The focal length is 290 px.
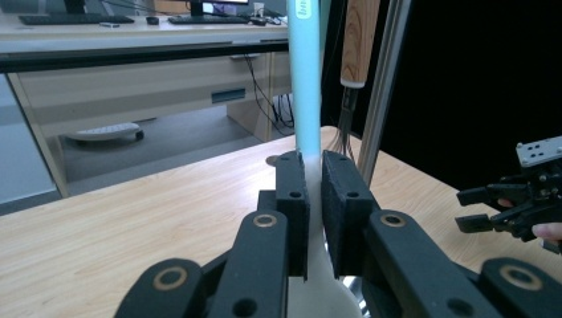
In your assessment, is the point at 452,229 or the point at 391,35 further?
the point at 452,229

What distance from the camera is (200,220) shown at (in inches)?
18.52

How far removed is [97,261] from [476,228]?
0.52 meters

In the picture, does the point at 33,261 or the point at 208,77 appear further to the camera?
the point at 208,77

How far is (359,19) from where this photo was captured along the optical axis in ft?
0.61

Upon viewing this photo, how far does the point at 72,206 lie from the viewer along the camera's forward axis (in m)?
0.48

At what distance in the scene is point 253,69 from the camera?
5.400ft

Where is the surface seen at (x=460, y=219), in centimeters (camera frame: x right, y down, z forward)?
(24.9, 8.3, 39.7)

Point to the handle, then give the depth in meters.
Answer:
[305,80], 0.097 meters

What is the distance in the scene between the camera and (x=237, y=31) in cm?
147.1

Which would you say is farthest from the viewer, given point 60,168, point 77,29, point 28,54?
point 60,168

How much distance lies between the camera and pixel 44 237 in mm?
421

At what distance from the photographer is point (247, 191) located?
0.54 meters

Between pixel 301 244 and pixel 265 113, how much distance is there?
179.4 centimetres

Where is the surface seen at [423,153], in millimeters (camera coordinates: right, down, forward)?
(543, -24, 1097)

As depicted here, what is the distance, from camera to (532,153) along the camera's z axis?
33.9cm

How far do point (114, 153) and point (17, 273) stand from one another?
4.979 ft

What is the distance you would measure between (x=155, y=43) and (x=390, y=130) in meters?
1.07
